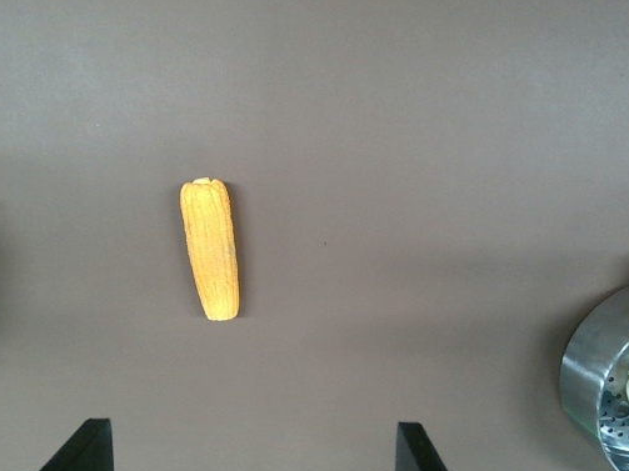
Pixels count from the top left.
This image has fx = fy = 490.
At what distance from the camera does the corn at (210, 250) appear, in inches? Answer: It's 19.5 inches away.
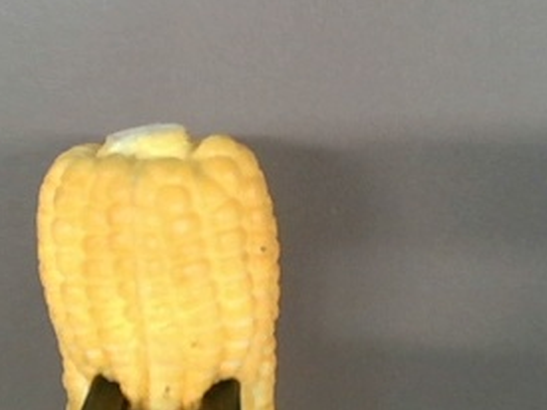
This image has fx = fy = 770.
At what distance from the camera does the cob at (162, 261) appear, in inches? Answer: It's 5.9 inches away.
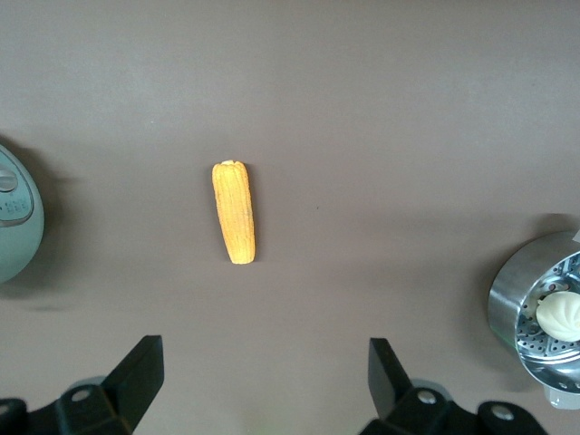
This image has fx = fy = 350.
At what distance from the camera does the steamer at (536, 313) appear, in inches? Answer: It's 22.7 inches away.
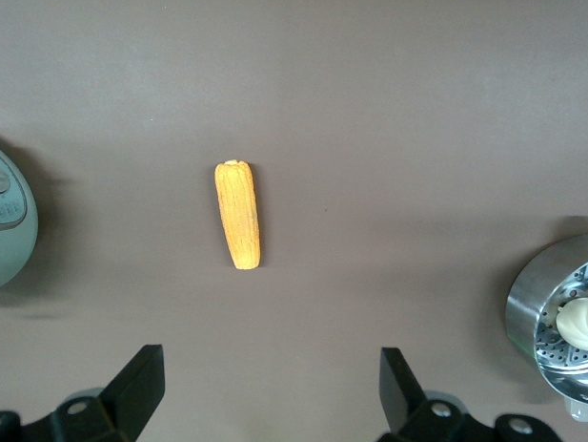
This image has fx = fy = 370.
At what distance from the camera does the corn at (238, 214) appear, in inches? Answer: It's 19.7 inches away.
